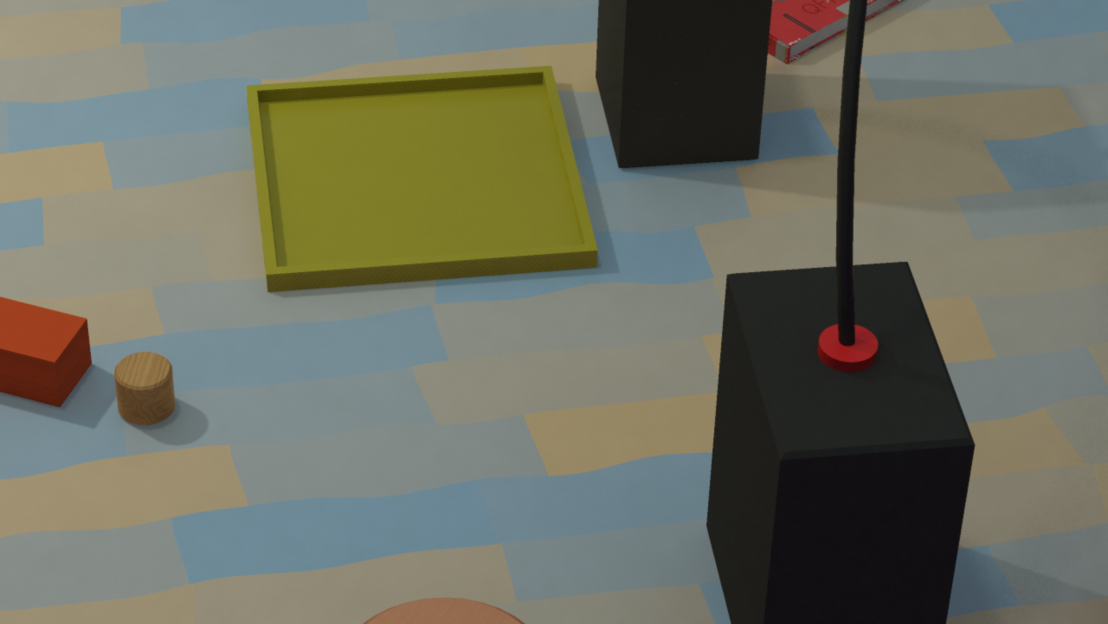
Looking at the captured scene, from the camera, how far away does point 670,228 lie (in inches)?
52.61

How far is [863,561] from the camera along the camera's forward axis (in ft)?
3.455

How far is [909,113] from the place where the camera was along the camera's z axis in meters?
1.412

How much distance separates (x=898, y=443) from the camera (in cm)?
101.9

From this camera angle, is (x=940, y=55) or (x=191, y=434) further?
(x=940, y=55)

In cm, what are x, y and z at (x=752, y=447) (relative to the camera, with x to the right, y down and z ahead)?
(7.5, 5.1, 106.5)

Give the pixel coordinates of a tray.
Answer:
(416, 178)

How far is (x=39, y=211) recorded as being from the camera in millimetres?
1335

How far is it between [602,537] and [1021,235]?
28.9 centimetres

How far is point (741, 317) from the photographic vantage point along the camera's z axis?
107.2cm

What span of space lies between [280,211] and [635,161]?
17.4 cm

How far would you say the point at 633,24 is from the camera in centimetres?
131.5

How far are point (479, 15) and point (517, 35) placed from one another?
2.7cm

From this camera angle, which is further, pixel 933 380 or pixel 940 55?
pixel 940 55

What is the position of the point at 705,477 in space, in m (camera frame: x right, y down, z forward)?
(0.064, 0.070, 1.206)

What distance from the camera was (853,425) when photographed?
1025 mm

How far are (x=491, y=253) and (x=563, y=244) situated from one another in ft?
0.126

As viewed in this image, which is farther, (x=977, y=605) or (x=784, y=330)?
(x=977, y=605)
